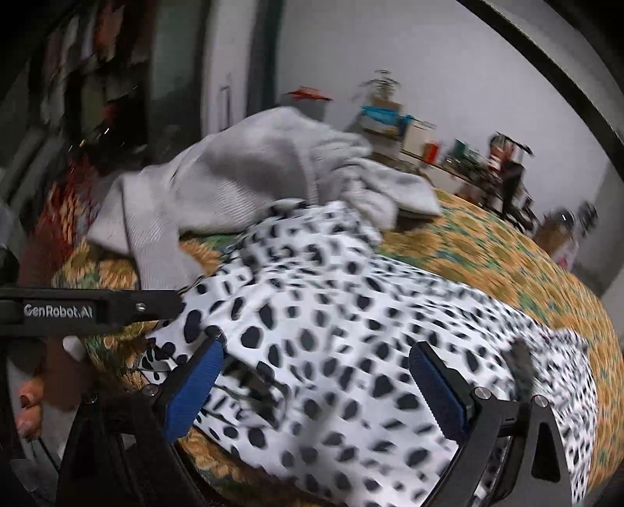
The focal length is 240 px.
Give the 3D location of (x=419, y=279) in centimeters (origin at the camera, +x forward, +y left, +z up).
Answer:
(20.3, -9.6, -0.8)

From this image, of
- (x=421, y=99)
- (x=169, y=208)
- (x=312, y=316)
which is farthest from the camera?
(x=421, y=99)

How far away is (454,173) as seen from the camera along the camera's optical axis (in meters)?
1.847

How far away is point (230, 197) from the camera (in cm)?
22.6

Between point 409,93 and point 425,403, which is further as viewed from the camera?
point 409,93

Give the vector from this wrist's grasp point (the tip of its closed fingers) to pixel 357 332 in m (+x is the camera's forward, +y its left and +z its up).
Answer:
(0.026, -0.029, -0.005)

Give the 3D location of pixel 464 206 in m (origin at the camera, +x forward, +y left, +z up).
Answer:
(0.376, -0.285, 0.121)

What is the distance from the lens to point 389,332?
155mm

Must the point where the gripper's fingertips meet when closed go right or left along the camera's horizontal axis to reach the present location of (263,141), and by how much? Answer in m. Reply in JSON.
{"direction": "left", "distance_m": 0.053}

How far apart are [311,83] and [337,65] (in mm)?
376

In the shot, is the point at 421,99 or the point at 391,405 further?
the point at 421,99

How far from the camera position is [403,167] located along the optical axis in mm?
1966

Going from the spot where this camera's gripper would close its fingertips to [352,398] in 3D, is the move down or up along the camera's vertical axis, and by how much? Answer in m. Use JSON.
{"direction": "down", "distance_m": 0.039}

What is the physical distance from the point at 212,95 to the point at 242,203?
2.249m

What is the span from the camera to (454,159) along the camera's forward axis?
6.116 feet

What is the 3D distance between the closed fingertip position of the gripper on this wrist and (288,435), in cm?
6.3

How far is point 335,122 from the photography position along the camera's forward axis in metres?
2.285

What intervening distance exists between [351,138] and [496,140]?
2150mm

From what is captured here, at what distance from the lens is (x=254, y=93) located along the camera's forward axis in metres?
2.053

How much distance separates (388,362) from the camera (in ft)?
0.459

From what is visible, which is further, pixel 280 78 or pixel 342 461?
pixel 280 78

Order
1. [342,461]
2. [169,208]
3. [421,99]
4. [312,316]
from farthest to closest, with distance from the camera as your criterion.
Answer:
1. [421,99]
2. [169,208]
3. [312,316]
4. [342,461]

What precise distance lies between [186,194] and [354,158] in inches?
7.49

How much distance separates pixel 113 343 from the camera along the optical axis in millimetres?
134

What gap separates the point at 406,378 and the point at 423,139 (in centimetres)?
230.4

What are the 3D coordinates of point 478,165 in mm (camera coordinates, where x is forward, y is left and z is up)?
(1672, -1525, 969)

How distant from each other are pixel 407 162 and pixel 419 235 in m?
2.083
